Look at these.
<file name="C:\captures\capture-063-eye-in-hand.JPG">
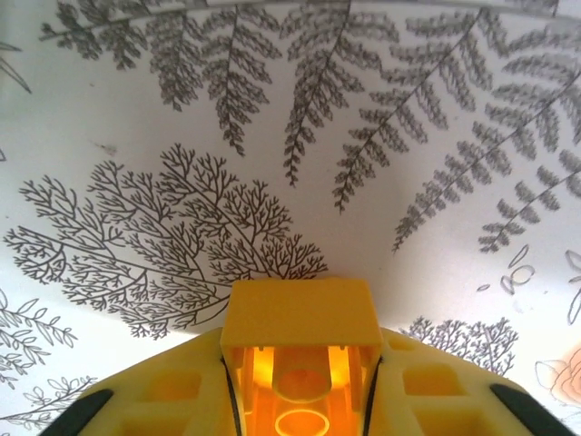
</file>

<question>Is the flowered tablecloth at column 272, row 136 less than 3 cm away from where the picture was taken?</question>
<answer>Nope</answer>
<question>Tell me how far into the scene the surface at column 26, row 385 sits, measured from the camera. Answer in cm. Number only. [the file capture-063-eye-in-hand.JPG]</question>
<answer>11.1</answer>
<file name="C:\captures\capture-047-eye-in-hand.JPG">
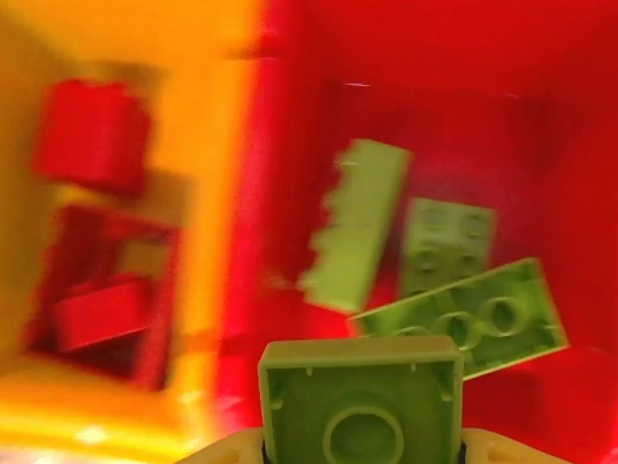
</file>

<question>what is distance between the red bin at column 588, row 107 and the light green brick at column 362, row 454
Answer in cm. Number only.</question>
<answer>14.9</answer>
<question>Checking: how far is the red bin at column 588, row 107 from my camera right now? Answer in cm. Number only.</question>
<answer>17.1</answer>
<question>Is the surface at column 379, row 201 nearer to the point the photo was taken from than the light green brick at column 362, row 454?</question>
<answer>Nope</answer>
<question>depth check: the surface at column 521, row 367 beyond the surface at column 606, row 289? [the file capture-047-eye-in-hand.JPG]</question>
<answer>Yep</answer>
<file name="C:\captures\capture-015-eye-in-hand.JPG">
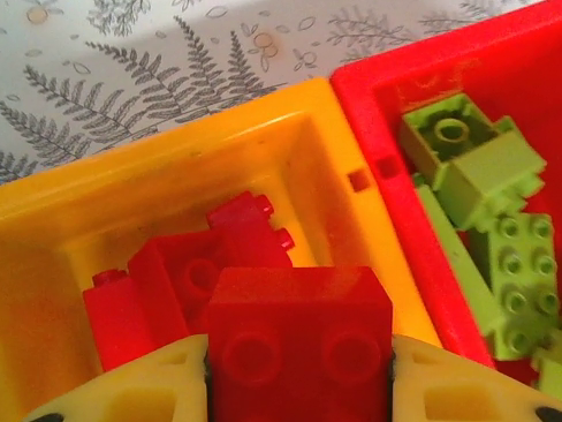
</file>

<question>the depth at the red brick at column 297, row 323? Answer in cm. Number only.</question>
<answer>7.5</answer>
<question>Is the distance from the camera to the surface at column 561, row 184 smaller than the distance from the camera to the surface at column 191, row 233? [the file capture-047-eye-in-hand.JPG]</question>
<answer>Nope</answer>
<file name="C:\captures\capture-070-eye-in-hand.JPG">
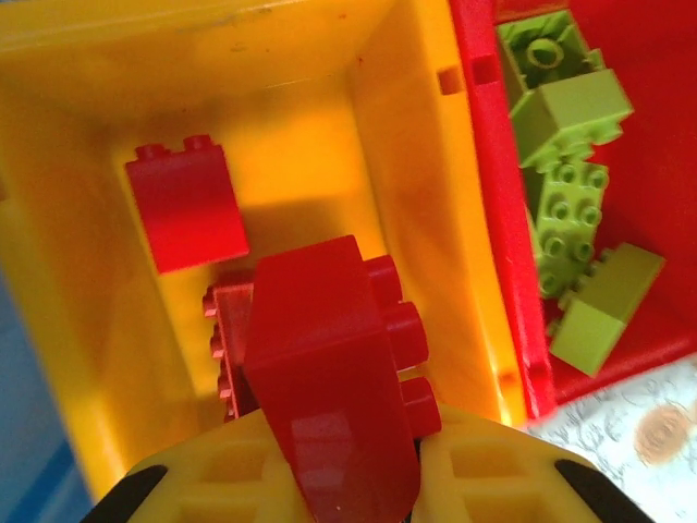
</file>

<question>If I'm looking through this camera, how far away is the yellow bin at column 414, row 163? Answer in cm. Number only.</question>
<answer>13.9</answer>
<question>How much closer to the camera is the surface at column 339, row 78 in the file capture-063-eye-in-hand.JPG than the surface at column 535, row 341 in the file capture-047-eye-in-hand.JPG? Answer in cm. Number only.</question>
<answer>9.3</answer>
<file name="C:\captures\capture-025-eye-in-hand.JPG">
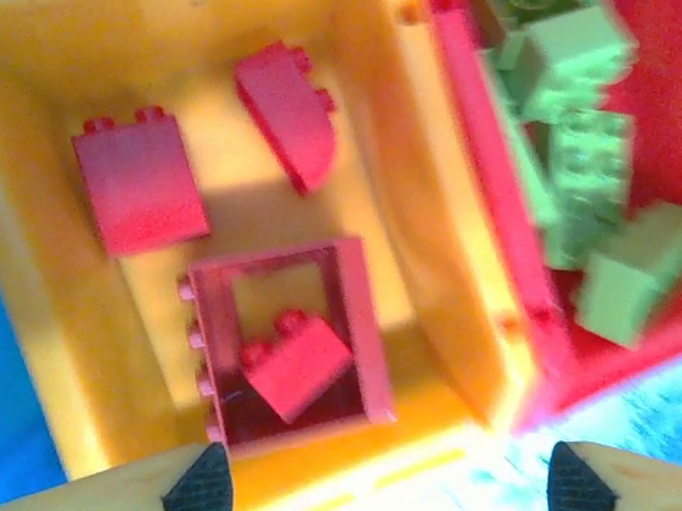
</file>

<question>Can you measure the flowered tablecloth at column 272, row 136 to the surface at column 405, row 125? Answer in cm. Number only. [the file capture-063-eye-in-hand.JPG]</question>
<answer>2.7</answer>
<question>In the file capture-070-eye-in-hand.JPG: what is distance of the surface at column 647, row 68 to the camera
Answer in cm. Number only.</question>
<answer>17.8</answer>
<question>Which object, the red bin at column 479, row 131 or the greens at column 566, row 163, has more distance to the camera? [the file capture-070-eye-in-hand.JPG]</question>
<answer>greens</answer>
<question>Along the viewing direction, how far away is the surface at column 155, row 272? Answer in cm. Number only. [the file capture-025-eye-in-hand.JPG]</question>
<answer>21.1</answer>
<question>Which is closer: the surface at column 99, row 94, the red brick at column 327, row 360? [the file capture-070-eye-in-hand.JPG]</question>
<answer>red brick at column 327, row 360</answer>
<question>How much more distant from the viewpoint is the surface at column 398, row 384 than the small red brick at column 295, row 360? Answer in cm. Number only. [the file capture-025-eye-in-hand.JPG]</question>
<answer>3.0</answer>
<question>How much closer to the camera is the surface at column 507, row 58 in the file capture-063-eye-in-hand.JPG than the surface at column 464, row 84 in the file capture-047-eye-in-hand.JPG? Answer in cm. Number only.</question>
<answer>14.9</answer>
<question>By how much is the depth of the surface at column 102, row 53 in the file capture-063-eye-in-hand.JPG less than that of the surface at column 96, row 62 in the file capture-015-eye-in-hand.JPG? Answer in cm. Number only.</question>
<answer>14.4</answer>
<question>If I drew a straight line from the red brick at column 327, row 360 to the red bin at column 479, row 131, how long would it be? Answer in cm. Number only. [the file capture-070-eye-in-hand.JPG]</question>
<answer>8.4</answer>
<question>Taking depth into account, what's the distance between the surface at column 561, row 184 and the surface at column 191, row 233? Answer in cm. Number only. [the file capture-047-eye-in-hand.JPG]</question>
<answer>14.1</answer>
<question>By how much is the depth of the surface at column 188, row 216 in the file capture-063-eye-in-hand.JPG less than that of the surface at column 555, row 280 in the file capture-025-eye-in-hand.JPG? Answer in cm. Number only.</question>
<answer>14.6</answer>
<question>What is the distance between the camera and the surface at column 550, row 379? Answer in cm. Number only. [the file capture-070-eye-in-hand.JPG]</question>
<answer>13.2</answer>
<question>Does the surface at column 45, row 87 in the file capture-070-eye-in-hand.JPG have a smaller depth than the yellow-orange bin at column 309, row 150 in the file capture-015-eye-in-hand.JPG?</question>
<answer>Yep</answer>
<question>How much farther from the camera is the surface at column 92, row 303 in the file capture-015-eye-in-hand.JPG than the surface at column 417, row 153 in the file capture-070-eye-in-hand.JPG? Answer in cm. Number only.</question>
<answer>2.6</answer>
